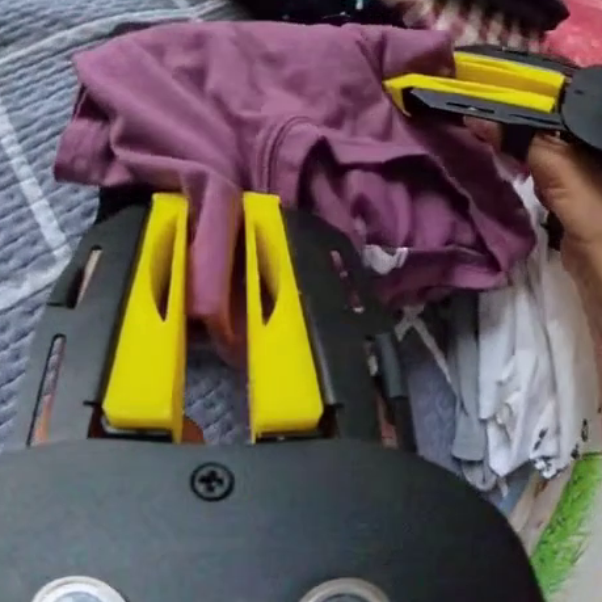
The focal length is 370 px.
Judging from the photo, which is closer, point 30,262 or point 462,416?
point 30,262

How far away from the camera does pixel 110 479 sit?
51 millimetres

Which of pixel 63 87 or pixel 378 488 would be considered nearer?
pixel 378 488

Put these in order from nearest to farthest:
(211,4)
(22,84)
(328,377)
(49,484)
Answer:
(49,484) < (328,377) < (22,84) < (211,4)

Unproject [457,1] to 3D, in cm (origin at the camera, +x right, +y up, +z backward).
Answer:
(17.4, 27.3, -27.1)

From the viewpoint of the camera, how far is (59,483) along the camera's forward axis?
0.157 ft

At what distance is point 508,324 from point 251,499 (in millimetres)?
272

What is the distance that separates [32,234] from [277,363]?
17.3cm

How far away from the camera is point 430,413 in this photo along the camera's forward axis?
0.28 meters

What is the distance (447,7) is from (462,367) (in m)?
0.32

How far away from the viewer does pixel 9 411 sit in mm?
152

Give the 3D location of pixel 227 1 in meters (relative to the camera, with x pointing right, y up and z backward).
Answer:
(-0.056, 0.264, -0.251)

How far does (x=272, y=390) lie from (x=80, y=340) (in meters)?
0.04

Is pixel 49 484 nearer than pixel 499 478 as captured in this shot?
Yes

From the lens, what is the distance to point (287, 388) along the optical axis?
76 millimetres

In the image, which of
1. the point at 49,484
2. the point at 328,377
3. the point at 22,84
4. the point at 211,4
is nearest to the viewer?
the point at 49,484

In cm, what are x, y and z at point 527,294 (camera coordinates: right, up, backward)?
(17.8, -0.5, -27.0)

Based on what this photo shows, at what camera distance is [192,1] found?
235 millimetres

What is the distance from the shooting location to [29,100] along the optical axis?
0.541 ft

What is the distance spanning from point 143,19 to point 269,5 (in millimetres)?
107

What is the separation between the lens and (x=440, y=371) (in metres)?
0.29

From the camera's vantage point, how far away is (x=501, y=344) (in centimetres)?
27.1

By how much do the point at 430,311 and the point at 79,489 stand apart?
0.937 ft
